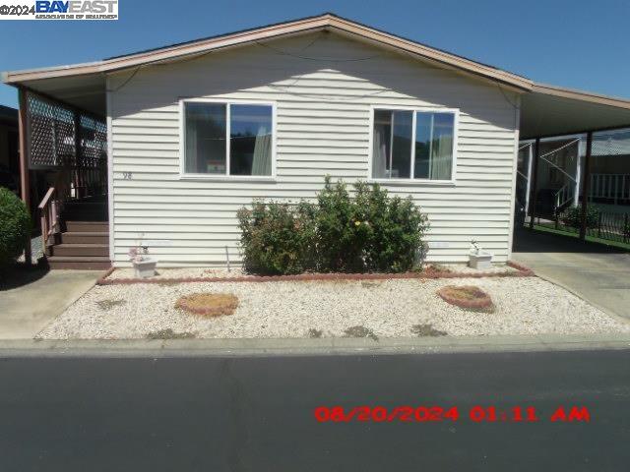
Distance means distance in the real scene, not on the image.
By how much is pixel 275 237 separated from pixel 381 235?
5.95 feet

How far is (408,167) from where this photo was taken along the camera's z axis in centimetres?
1013

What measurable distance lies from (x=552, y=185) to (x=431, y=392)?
73.7 feet

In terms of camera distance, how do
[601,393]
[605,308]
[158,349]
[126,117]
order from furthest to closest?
[126,117]
[605,308]
[158,349]
[601,393]

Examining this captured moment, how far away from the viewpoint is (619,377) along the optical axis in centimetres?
545

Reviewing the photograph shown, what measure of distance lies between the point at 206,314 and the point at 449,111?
19.2ft

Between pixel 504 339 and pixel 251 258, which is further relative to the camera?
pixel 251 258

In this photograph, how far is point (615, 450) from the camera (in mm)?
3914

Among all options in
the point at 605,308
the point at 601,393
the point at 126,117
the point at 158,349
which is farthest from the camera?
the point at 126,117

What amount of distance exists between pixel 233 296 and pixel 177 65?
4.28m

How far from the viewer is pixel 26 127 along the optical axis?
945cm

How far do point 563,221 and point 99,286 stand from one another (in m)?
16.6

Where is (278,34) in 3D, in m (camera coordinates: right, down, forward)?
(-0.63, -3.43, 9.24)

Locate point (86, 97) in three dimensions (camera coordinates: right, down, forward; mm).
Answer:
(-4867, -2941, 11547)

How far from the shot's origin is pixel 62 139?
1202cm

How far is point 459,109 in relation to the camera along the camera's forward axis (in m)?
10.1

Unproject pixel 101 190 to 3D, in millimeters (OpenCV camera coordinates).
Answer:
(-5667, -1217, 14438)

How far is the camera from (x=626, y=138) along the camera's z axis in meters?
20.5

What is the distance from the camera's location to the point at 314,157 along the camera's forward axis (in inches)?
387

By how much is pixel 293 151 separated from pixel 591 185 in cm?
1798

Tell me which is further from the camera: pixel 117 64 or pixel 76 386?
pixel 117 64

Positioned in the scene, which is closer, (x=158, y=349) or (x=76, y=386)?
(x=76, y=386)

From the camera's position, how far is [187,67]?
9469 mm
